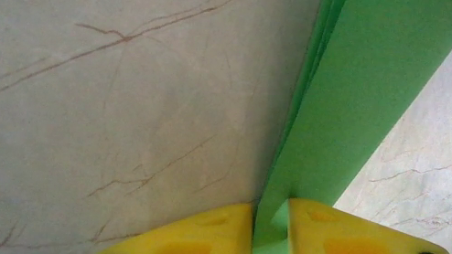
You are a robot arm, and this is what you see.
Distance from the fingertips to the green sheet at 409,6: 6.4 centimeters.
